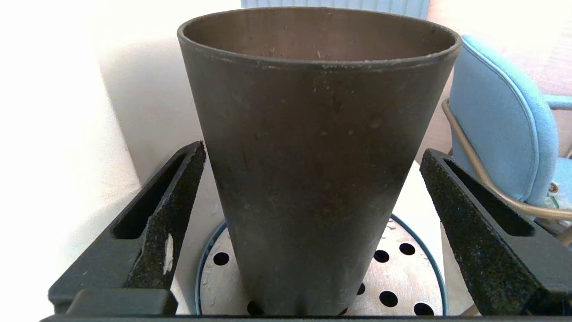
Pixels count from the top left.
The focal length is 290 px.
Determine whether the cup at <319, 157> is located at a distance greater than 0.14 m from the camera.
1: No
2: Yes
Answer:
1
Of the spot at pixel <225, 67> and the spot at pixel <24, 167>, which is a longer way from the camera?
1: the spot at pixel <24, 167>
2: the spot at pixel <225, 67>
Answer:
1
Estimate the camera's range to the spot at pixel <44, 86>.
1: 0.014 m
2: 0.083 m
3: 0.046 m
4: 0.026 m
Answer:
2
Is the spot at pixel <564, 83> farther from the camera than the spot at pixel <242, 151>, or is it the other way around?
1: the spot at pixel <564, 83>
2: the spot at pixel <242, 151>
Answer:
1
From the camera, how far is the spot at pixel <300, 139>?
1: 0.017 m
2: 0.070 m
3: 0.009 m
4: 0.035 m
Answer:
2
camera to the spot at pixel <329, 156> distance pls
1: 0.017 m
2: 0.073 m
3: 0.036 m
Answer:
2
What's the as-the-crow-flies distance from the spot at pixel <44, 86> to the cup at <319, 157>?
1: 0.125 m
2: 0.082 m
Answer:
2
